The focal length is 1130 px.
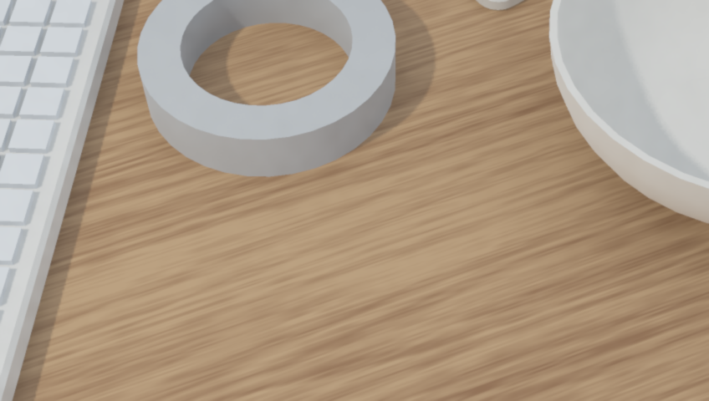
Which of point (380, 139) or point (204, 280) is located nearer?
point (204, 280)

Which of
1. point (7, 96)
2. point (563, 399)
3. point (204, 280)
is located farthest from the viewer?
point (7, 96)

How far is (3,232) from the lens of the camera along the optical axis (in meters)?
0.447

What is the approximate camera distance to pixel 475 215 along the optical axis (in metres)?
0.467

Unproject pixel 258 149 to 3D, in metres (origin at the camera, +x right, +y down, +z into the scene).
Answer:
(-0.040, -0.021, 0.469)

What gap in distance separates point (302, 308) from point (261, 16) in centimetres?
16.3

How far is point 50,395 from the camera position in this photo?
1.381 feet

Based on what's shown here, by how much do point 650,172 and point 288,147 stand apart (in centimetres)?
14.7

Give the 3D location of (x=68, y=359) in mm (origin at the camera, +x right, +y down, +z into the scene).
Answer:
(-108, 60, 430)

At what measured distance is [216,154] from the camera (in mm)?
477

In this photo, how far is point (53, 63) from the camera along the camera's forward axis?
50.5 centimetres

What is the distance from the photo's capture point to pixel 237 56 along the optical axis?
1.732ft

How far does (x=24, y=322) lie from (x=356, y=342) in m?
0.126

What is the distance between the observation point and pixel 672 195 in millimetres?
413

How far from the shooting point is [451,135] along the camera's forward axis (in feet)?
1.620

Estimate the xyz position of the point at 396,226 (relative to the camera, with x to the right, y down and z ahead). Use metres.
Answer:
(0.017, 0.011, 0.464)

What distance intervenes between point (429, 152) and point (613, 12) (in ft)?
0.337

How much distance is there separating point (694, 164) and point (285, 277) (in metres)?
0.178

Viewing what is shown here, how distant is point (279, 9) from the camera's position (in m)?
0.534

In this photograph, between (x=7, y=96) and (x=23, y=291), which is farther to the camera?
(x=7, y=96)

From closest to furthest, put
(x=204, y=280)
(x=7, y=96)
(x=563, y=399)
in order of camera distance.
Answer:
1. (x=563, y=399)
2. (x=204, y=280)
3. (x=7, y=96)

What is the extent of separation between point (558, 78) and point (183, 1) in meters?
0.180
